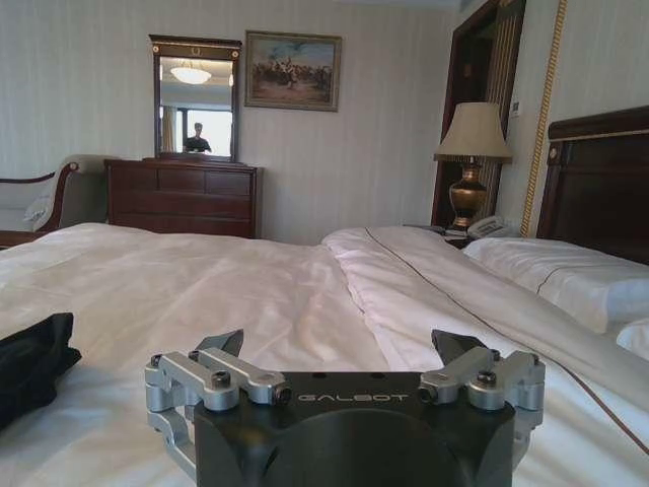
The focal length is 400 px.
range to the clothes located at x=30, y=366	0.47m
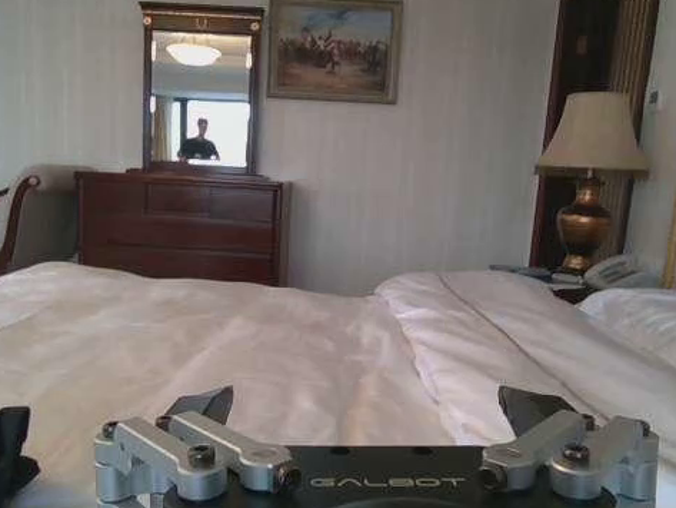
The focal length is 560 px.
range to the spot at pixel x=345, y=245	3.63m
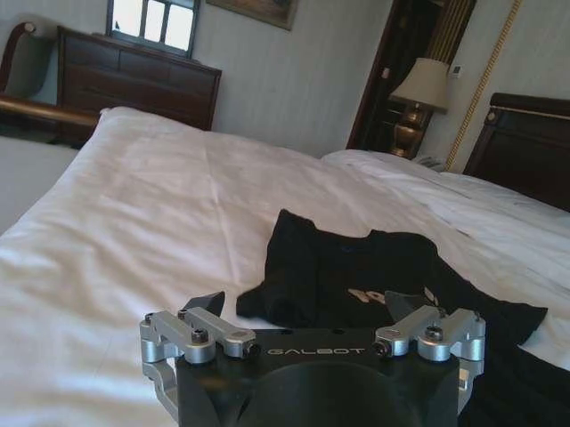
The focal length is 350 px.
range to the T-shirt located at x=374, y=277	0.62m
